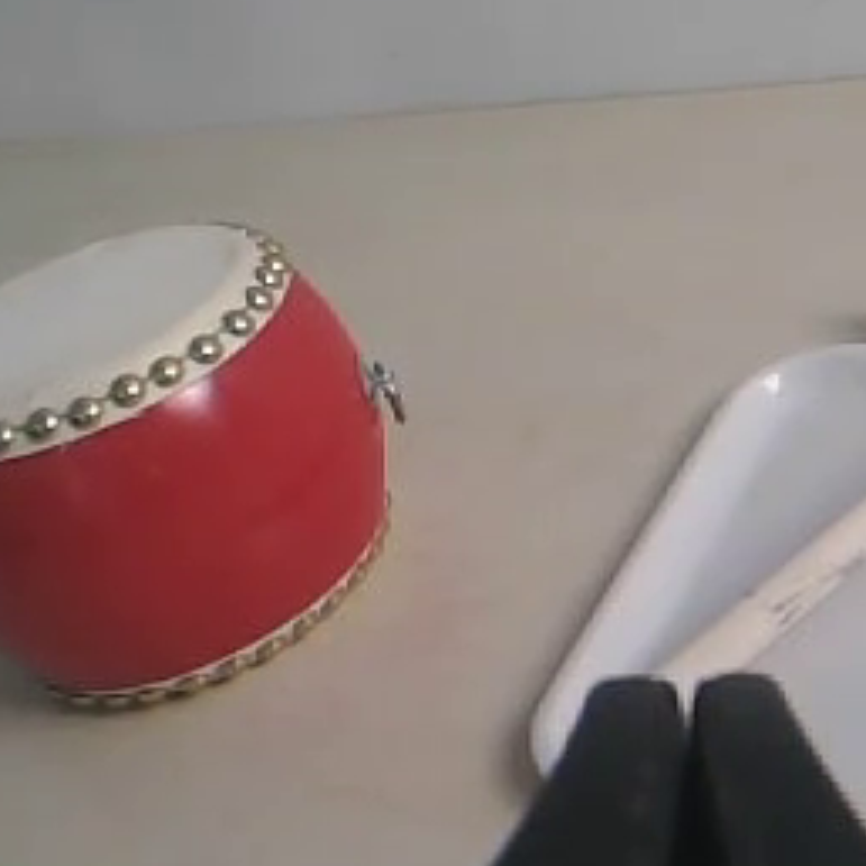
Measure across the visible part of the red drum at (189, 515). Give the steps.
Actual size ~ 14.1 cm
Endpoints: (27, 271), (279, 650)
Size in pixels = sqrt((279 - 27)**2 + (650 - 271)**2) = 455 px
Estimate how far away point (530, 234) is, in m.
0.709
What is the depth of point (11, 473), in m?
0.436
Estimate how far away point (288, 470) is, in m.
0.467
